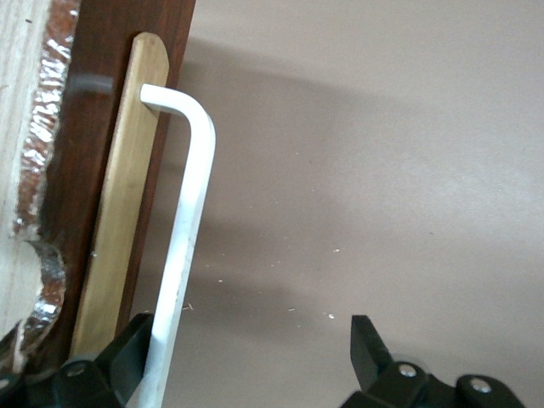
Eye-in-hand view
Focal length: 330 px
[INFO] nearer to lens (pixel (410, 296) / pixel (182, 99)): pixel (182, 99)
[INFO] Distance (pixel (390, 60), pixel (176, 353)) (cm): 30.5
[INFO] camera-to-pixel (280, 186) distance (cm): 27.5
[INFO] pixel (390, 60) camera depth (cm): 26.4
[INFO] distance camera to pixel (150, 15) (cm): 13.7
